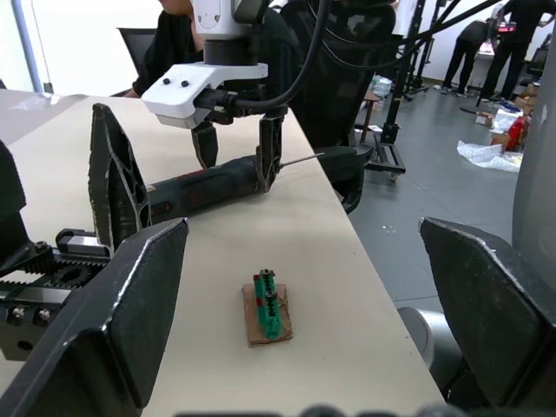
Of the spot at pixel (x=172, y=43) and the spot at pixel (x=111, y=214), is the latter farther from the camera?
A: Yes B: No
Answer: B: No
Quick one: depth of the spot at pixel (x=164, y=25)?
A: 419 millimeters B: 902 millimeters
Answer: B: 902 millimeters
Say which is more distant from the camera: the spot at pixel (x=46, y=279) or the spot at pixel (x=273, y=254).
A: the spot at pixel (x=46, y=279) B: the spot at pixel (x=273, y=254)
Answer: B: the spot at pixel (x=273, y=254)
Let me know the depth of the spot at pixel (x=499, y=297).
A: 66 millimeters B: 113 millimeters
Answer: A: 66 millimeters
